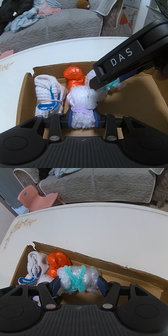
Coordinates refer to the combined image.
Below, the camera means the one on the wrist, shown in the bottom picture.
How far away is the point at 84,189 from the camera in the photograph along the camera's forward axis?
651mm

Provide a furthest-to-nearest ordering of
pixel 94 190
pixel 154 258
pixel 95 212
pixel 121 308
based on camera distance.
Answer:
1. pixel 94 190
2. pixel 95 212
3. pixel 154 258
4. pixel 121 308

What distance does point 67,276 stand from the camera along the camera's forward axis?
120 mm

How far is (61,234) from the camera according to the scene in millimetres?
242

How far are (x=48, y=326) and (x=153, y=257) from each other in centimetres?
21.5

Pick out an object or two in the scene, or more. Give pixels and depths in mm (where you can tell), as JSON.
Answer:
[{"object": "table", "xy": [92, 226], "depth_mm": 228}, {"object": "teal tie", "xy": [78, 276]}]

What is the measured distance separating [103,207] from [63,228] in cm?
12.5

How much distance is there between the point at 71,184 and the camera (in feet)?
2.043

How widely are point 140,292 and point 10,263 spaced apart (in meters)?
0.383

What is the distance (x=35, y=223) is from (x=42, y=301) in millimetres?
320

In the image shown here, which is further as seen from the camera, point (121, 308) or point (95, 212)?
point (95, 212)

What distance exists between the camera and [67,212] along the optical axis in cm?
27.4

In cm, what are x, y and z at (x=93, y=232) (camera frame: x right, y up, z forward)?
(2.3, 4.8, 22.2)

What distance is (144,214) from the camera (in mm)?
194

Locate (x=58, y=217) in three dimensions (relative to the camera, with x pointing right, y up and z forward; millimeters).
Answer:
(-79, 108, 276)

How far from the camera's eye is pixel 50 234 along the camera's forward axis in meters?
0.255

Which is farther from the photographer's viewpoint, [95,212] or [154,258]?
[95,212]

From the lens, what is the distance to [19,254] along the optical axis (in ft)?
0.882
